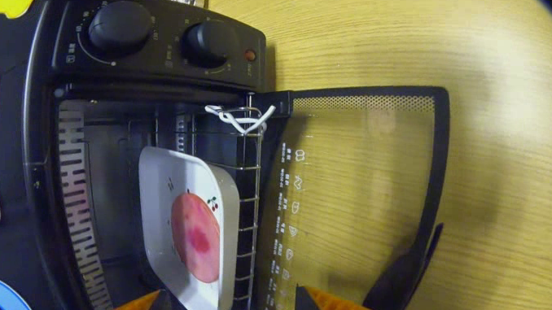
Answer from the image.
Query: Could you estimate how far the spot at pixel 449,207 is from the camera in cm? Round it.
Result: 15 cm
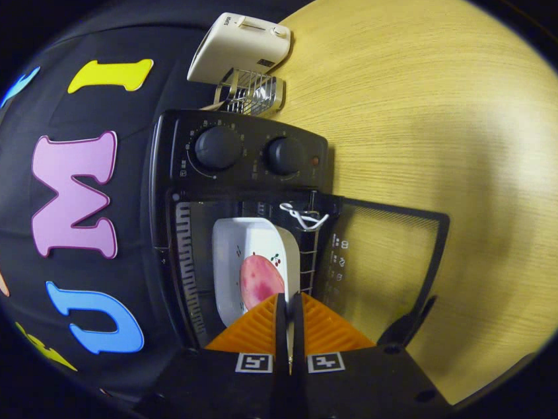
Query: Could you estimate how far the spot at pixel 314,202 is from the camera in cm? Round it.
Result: 21 cm
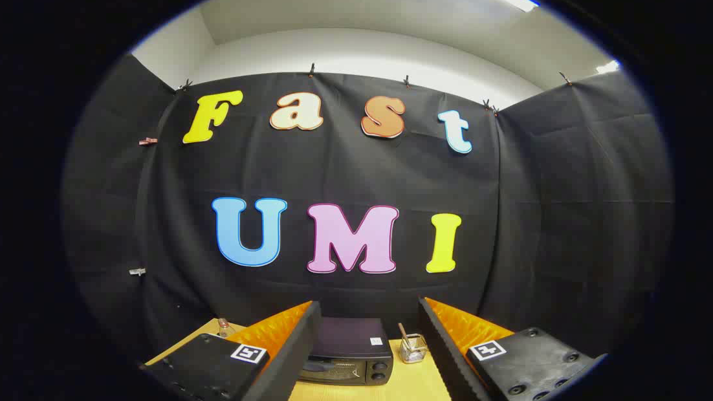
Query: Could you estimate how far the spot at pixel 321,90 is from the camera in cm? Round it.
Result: 96 cm
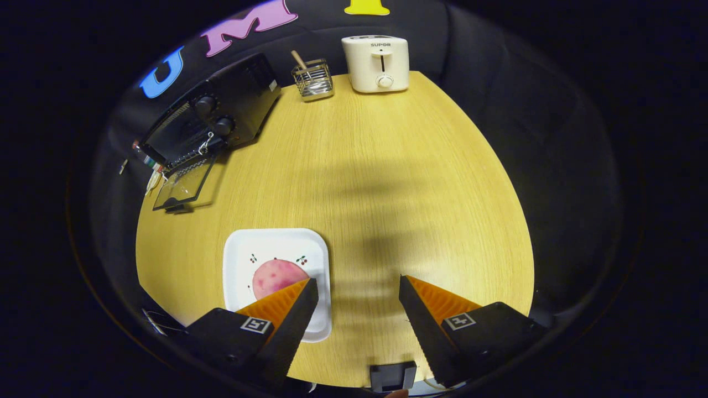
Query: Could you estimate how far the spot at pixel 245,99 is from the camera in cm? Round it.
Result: 23 cm
